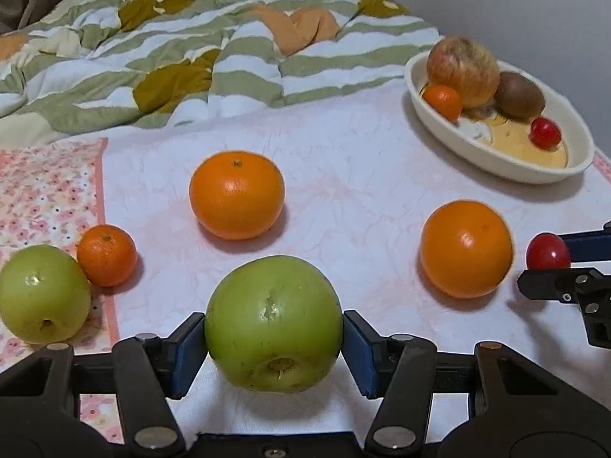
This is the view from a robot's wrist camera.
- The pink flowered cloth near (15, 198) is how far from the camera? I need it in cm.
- The camera is 27.5 cm from the pink flowered cloth near (15, 198).
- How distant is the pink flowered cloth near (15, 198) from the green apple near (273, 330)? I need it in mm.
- It's about 261 mm.
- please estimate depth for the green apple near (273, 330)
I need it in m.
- It's 0.126 m away.
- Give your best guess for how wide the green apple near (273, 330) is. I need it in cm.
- roughly 4.8 cm
